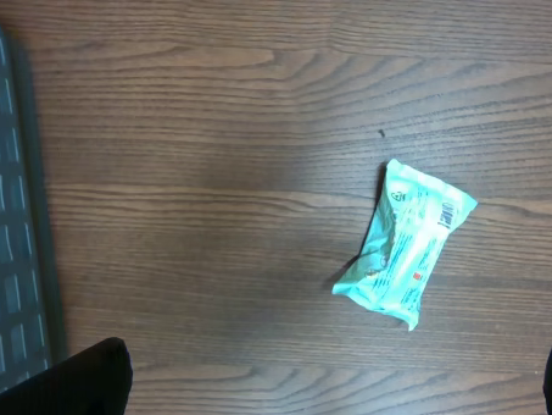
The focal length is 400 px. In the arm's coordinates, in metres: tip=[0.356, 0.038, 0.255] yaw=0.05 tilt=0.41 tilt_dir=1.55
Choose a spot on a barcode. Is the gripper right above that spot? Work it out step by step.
Barcode: at (447, 208)
Where the gripper would land: (320, 243)
Offset right in the image ≈ 0.105 m
Offset up in the image ≈ 0.034 m
Image right, in the arm's axes = (cos(yaw), sin(yaw)) = (cos(0.05), sin(0.05)) = (0.999, 0.050)
Image up, in the arm's axes = (-sin(yaw), cos(yaw)) = (-0.050, 0.999)
Move = offset right × image right + offset up × image up = 0.105 × (0.999, 0.050) + 0.034 × (-0.050, 0.999) = (0.103, 0.039) m
Target = tip + move = (0.356, 0.038) + (0.103, 0.039) = (0.459, 0.077) m
Length of the move = √(0.103² + 0.039²) = 0.110 m
Lined up (within 0.02 m)? 0.110 ≥ 0.02, so no
